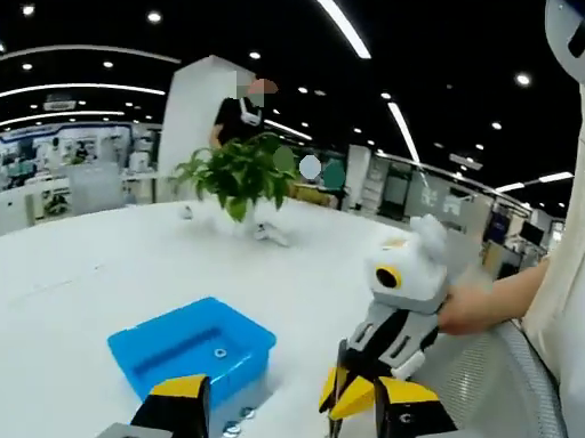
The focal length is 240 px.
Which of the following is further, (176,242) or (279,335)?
(176,242)

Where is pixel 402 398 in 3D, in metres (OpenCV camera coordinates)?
(0.045, 0.069, 0.068)

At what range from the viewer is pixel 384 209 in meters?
5.17

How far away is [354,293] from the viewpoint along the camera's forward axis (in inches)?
20.16

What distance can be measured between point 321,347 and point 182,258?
15.29 inches

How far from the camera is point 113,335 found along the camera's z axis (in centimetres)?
18.5

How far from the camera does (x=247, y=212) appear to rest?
0.71 metres

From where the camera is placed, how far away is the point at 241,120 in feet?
5.20

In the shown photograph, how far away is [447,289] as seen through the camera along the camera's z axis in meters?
0.19

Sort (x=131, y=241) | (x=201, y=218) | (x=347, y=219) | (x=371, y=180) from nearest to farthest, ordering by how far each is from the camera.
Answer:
(x=131, y=241) < (x=201, y=218) < (x=347, y=219) < (x=371, y=180)

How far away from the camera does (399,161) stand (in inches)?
194.42

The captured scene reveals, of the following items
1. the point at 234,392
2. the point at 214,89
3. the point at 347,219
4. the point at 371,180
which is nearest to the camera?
the point at 234,392

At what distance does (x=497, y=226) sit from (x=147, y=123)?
7.39 m

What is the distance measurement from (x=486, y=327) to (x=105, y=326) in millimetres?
508

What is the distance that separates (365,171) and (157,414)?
5598 mm

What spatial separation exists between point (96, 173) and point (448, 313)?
6.129 feet

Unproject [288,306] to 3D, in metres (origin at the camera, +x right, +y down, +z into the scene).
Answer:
(-0.007, 0.159, 0.420)

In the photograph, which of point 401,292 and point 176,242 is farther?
point 176,242

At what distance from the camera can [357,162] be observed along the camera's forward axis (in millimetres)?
5333

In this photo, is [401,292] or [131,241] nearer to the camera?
[401,292]

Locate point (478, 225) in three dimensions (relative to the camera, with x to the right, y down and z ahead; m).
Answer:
(3.963, -0.066, 4.075)

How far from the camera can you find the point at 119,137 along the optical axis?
3612 mm

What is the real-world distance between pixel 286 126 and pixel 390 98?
7.847 ft
